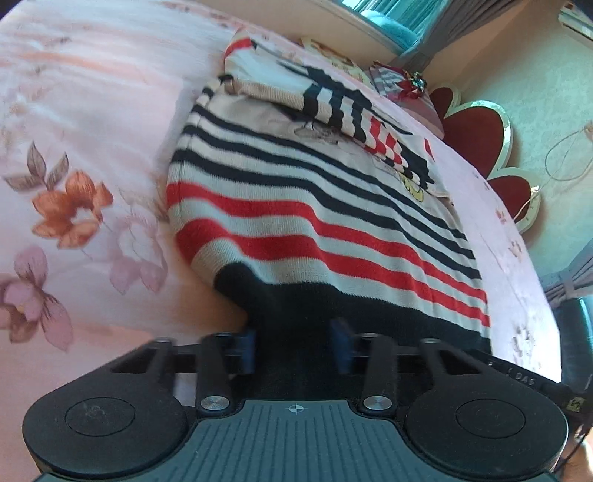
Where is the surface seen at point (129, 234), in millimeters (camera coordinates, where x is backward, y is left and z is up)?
(-142, 99, 13)

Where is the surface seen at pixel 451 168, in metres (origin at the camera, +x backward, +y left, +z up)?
(-0.633, -0.413, 0.238)

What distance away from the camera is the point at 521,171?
109.9 cm

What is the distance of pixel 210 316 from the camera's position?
147 mm

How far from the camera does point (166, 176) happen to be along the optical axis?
0.176 metres

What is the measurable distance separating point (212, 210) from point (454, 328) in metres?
0.269

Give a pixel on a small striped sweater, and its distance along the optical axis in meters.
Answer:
(315, 207), 0.227 meters

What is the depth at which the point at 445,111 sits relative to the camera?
165.3cm

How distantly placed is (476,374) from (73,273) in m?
0.180

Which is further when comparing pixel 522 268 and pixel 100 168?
pixel 522 268

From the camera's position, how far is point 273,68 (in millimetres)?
349

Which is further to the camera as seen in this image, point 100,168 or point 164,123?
point 164,123

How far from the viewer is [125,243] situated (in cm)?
13.8

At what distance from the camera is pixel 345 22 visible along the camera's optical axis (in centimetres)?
142.0

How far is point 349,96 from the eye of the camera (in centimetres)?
46.1

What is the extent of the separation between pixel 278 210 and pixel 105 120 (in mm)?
167

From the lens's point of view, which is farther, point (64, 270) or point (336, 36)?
point (336, 36)

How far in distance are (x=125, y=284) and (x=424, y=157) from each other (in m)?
0.543
